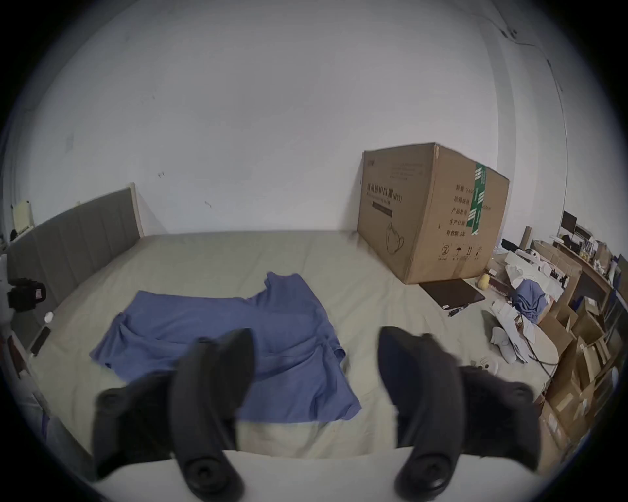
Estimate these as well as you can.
Along the camera's viewing axis, the point at (258, 174) is 0.964 m out.
In the real scene, the point at (443, 111) and the point at (242, 113) are separated by 1.344 m, point to point.
The camera is separated from the point at (443, 111) by 0.861 m.
From the lens, the point at (269, 199) is about 1.032 m away.
The segment joining the point at (297, 184) and the point at (295, 249) has a length of 0.411 m.
In terms of distance to the camera, between the point at (280, 223) and the point at (295, 249) the larger belongs to the point at (280, 223).
The direct distance between the point at (269, 199) and the point at (280, 223) works out to 0.161 m.
